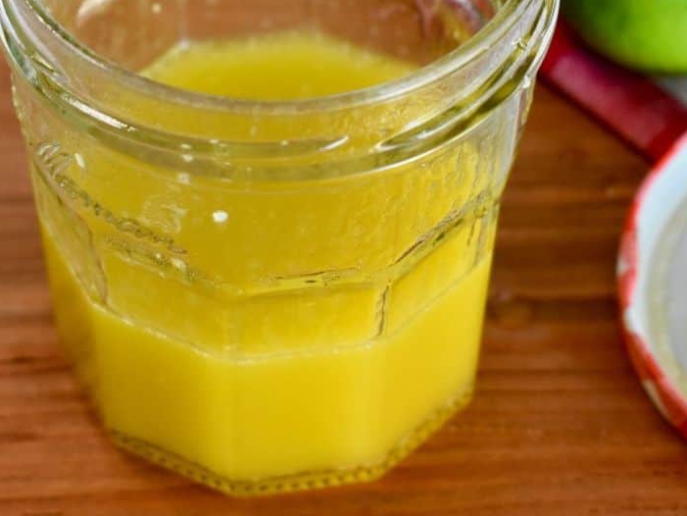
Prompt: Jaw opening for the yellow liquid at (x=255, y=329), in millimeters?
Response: 66 mm.

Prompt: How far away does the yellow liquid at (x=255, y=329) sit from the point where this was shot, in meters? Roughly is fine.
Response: 0.36 m.

